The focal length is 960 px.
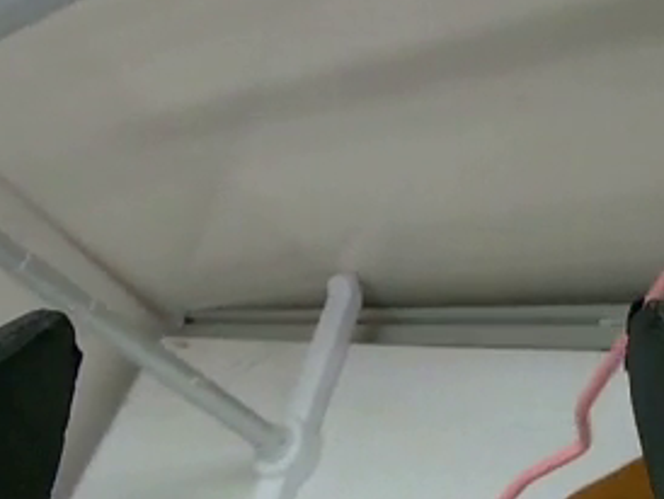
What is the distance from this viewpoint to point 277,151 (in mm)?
779

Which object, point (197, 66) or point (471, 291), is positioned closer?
point (197, 66)

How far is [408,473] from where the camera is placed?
774 mm

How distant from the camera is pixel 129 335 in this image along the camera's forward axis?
747 millimetres

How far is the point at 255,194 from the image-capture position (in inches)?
33.58

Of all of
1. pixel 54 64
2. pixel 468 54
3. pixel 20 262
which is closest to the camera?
pixel 468 54

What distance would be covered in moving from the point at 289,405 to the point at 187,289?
0.273m

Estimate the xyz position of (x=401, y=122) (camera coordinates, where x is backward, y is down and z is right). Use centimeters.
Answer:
(-67.8, -9.1, 5.0)

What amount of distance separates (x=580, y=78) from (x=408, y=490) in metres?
0.364

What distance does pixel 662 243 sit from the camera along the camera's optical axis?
2.194 ft

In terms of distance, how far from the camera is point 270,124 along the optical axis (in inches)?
29.57

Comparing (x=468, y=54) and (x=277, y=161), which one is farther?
(x=277, y=161)

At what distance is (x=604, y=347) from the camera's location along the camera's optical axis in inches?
28.36

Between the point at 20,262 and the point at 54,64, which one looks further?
the point at 54,64

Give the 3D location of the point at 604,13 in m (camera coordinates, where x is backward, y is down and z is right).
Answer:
(-0.517, -0.131, 0.151)

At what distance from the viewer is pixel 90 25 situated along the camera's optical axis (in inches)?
28.96

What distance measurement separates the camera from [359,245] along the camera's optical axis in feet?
2.805

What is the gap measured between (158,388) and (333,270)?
0.302 m

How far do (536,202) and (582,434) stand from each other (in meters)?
0.169

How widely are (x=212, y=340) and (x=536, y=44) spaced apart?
2.068 ft

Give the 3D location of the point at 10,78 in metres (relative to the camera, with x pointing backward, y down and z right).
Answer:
(-0.862, -0.153, -0.286)

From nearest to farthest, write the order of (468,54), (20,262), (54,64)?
(468,54), (20,262), (54,64)

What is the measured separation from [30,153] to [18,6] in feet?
2.026
